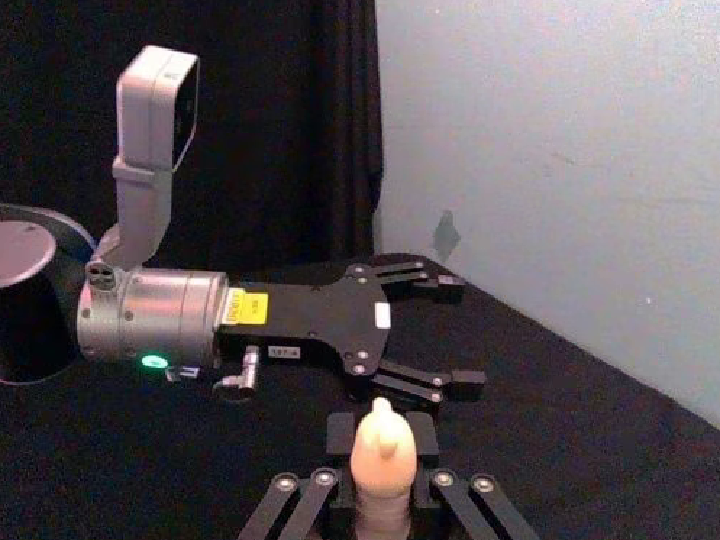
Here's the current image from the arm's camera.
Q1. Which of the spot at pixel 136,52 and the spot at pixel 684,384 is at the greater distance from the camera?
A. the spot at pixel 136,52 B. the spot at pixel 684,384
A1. A

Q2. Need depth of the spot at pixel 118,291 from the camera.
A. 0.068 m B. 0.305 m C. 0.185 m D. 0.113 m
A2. B

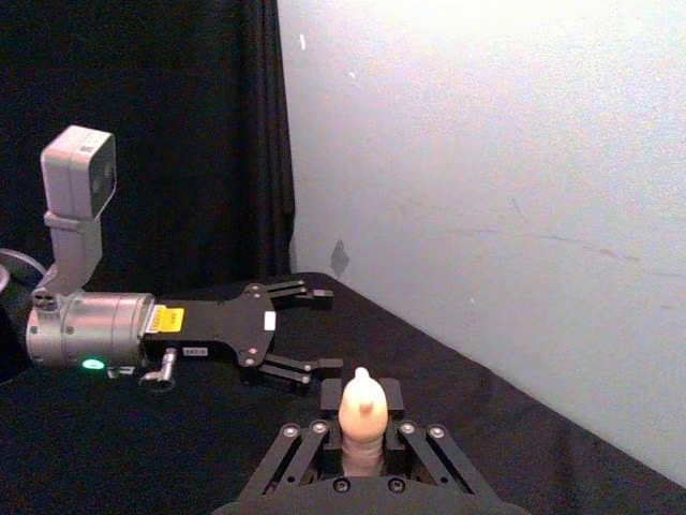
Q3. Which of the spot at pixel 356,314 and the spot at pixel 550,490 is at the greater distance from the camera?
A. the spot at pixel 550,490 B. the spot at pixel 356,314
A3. B

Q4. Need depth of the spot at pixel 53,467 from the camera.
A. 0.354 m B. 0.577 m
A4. A

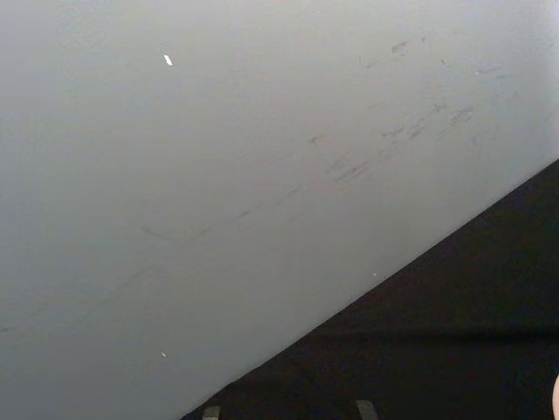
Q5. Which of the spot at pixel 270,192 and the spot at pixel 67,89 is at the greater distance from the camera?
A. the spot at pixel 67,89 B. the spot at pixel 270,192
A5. B

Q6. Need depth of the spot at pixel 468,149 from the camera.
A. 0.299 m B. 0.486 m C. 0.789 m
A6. B

